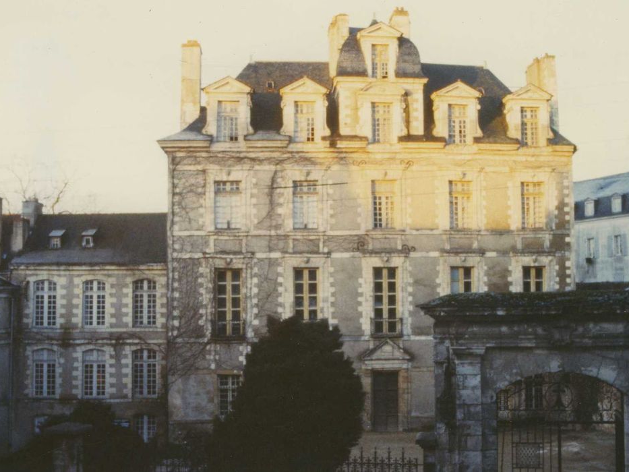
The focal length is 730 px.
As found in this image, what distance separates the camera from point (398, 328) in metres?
26.4

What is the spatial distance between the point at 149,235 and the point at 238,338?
6.92 m

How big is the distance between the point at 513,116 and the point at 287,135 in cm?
865

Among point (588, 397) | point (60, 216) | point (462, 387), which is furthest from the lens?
point (60, 216)

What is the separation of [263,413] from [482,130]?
17.7 m

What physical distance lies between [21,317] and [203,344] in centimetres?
801

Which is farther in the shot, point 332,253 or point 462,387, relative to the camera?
point 332,253

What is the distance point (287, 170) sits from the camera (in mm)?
26730

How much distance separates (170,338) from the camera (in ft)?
85.7

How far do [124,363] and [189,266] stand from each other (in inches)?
200

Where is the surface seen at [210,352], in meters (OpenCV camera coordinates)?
(-3.72, 4.19, 26.15)

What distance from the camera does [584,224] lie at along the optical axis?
160 ft

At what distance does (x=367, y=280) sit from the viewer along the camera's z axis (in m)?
26.5

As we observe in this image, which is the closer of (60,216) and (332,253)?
(332,253)

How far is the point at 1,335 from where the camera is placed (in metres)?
28.2

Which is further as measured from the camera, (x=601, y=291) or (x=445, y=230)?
(x=445, y=230)

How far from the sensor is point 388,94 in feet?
88.2

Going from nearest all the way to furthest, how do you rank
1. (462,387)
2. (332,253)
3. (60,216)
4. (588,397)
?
(462,387) → (588,397) → (332,253) → (60,216)

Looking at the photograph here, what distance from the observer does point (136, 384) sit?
92.8 feet

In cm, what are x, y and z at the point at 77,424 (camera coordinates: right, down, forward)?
(-441, 351, 1364)

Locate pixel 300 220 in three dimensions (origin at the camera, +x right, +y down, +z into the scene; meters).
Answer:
(-0.52, -0.56, 26.89)

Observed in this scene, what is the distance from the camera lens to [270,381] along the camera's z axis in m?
13.7

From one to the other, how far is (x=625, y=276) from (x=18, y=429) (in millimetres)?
36020
